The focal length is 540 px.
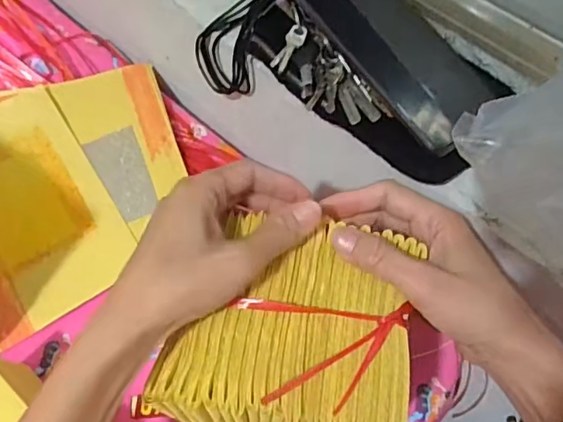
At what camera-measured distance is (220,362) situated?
0.289 metres

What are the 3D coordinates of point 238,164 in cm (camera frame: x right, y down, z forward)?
(-2.5, -2.7, 31.4)

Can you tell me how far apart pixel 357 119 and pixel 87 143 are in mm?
295

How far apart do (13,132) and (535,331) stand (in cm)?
49.8

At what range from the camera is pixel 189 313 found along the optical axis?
0.266 m

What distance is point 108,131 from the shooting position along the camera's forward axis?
546 mm

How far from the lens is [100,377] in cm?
24.9

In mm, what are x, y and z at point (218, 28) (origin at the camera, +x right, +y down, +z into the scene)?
(-53, -154, 452)

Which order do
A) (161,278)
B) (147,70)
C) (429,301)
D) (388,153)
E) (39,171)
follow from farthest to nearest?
1. (147,70)
2. (39,171)
3. (388,153)
4. (429,301)
5. (161,278)

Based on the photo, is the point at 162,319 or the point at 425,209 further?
the point at 425,209

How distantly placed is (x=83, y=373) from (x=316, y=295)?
0.424 ft

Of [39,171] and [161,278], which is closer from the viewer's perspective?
[161,278]

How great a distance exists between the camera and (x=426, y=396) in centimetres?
43.8

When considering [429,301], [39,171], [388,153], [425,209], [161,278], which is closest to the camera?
[161,278]

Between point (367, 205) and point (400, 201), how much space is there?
20 mm

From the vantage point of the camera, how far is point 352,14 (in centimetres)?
47.0

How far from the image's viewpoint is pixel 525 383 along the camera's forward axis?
0.288 meters

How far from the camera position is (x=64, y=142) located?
538 millimetres

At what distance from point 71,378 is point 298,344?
117mm

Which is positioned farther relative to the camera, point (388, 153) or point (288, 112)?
point (288, 112)

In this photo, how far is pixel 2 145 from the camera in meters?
0.533

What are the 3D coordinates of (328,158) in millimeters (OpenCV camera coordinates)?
(46, -52, 528)

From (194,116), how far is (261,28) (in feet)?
0.619
